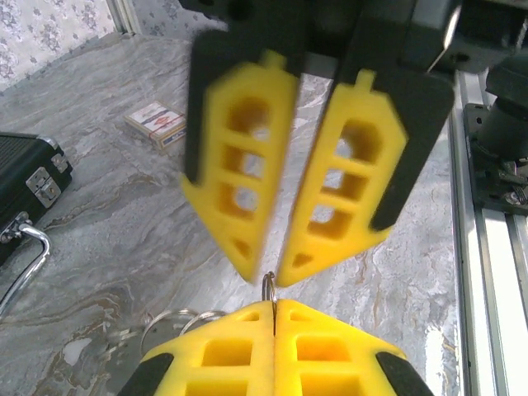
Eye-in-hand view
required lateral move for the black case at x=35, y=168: left
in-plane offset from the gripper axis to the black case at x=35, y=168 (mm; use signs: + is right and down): [-246, 44]
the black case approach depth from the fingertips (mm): 243
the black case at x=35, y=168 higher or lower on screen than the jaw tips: higher
